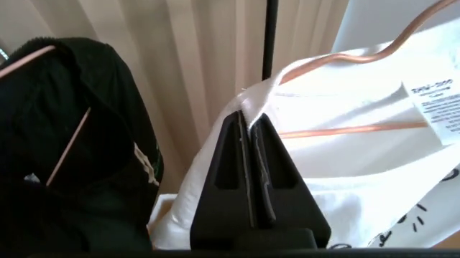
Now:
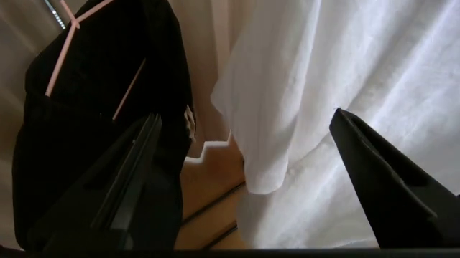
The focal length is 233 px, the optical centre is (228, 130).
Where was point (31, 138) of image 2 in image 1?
out of view
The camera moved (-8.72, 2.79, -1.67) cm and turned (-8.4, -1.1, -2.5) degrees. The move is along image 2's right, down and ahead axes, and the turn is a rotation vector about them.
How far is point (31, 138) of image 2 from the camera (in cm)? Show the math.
Match in image 1: out of view, so can't triangulate
Estimated depth ≈ 21.3 cm
